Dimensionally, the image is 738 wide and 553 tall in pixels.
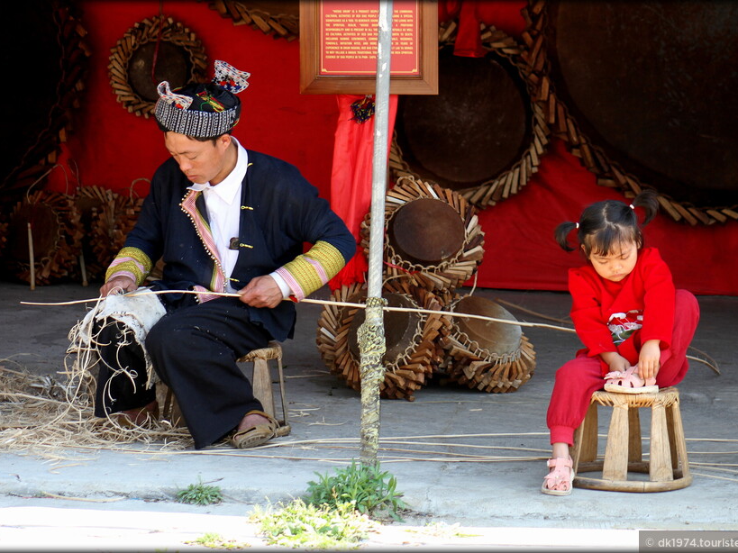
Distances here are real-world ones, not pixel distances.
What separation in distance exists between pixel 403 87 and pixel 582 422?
8.41 feet

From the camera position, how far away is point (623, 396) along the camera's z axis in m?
5.62

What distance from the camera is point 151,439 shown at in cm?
677

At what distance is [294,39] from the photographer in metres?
13.4

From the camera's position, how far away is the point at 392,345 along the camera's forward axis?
8258mm

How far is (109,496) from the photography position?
5657 mm

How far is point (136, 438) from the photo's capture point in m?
6.74

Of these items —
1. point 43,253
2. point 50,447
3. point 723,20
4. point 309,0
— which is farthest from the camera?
point 43,253

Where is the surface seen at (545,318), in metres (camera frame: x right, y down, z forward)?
(1.09, 0.26, 11.65)

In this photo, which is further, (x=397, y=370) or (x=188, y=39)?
(x=188, y=39)

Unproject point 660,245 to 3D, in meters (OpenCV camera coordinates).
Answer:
(1.97, -0.21, 12.79)

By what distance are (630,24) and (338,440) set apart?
6012 mm

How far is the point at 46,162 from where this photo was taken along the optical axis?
14636mm

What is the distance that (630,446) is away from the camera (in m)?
6.26

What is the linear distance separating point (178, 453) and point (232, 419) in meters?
0.31

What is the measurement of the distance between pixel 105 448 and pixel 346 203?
238cm

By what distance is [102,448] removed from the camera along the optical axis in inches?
258

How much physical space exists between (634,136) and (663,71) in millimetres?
454

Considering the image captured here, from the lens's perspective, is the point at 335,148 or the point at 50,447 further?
the point at 335,148

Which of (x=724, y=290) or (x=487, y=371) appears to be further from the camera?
(x=724, y=290)

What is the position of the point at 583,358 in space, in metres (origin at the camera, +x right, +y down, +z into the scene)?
(0.67, 0.26, 5.92)

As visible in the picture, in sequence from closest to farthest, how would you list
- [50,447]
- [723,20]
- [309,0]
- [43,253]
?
1. [50,447]
2. [309,0]
3. [723,20]
4. [43,253]

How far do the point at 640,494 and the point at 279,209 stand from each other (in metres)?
2.03
